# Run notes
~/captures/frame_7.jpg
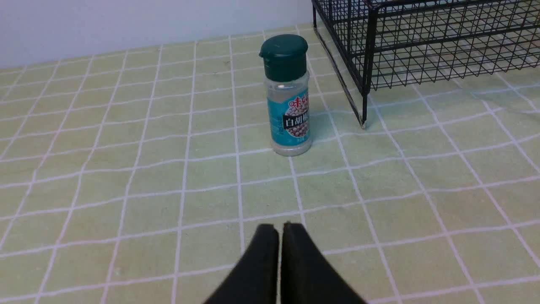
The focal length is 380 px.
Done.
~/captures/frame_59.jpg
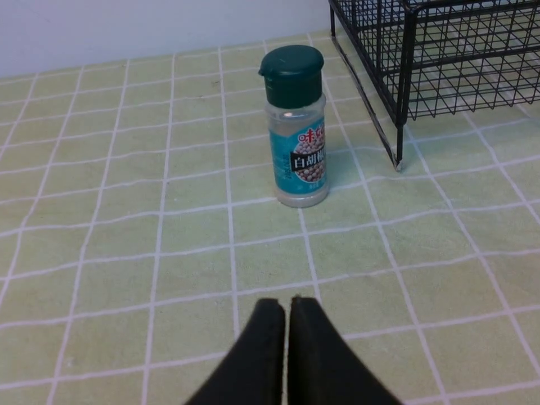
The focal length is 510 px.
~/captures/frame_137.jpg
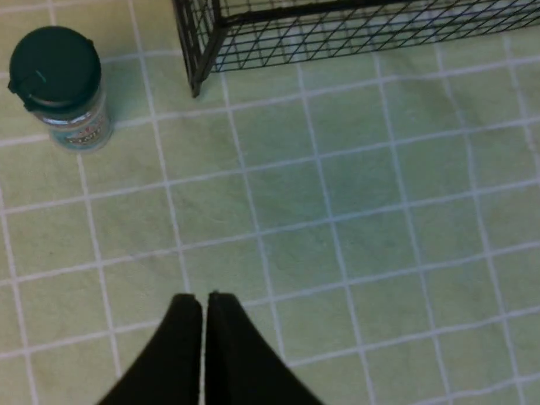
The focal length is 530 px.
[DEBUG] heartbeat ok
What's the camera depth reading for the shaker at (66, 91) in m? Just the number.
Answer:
0.211
